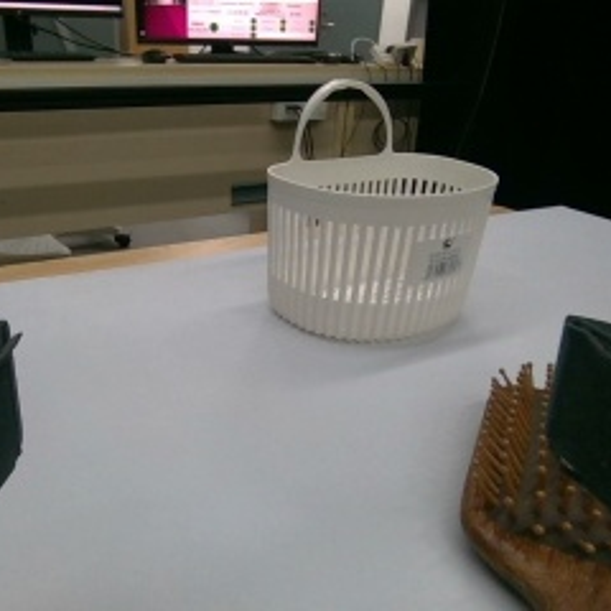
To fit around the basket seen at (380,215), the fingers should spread 14 cm.
